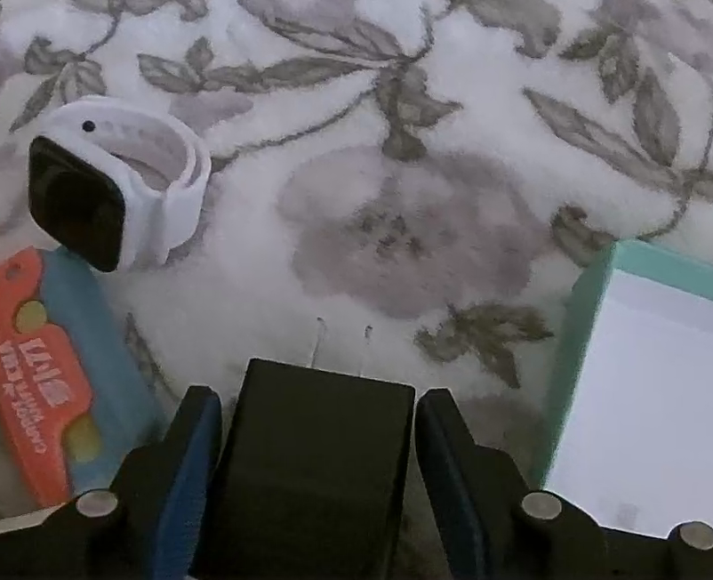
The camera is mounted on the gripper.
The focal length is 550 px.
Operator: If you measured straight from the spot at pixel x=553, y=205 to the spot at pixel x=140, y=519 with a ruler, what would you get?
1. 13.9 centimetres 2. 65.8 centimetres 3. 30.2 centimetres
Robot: 1
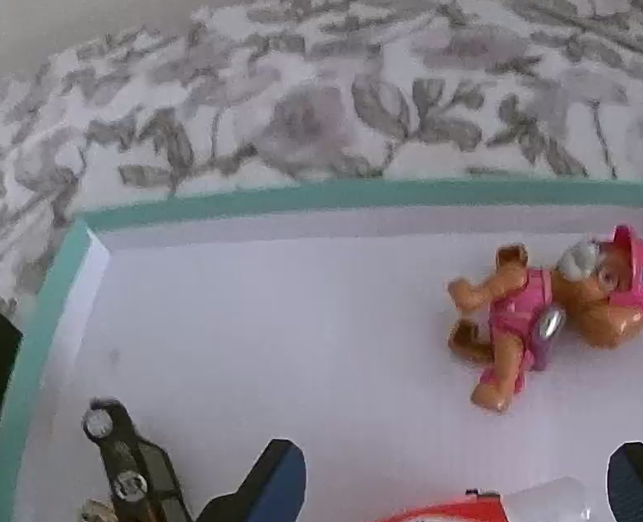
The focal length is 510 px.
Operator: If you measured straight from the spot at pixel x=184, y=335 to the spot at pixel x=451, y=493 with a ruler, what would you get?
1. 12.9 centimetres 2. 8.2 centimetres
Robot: 1
